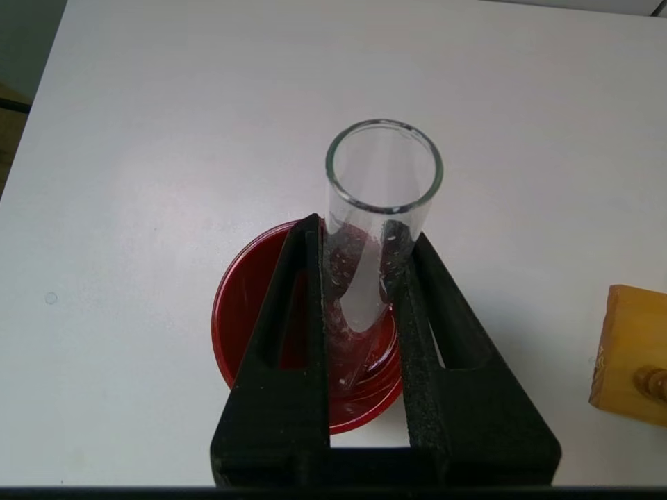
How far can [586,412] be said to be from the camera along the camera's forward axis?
0.238 m

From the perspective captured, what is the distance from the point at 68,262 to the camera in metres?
0.296

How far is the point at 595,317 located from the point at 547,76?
0.142 metres

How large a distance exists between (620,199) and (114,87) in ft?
1.090

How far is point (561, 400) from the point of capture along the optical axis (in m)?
0.241

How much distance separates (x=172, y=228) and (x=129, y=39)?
148 millimetres

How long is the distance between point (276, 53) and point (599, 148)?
0.680 ft

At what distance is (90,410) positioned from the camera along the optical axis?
10.91 inches

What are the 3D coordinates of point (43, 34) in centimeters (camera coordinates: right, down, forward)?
(-33.6, -25.0, 50.0)

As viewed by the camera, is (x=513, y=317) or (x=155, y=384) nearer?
(x=513, y=317)

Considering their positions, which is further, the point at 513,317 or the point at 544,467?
the point at 513,317

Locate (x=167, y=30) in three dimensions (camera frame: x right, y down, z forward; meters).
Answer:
(-0.118, -0.157, 0.313)

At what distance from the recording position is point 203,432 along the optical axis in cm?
26.4

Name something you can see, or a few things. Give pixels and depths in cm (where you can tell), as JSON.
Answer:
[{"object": "red cup", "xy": [244, 305], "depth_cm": 18.6}, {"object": "empty clear test tube", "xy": [382, 180]}]

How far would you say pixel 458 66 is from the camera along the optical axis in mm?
278

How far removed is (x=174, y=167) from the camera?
295 millimetres

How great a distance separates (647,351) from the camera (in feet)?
0.744

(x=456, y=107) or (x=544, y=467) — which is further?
(x=456, y=107)
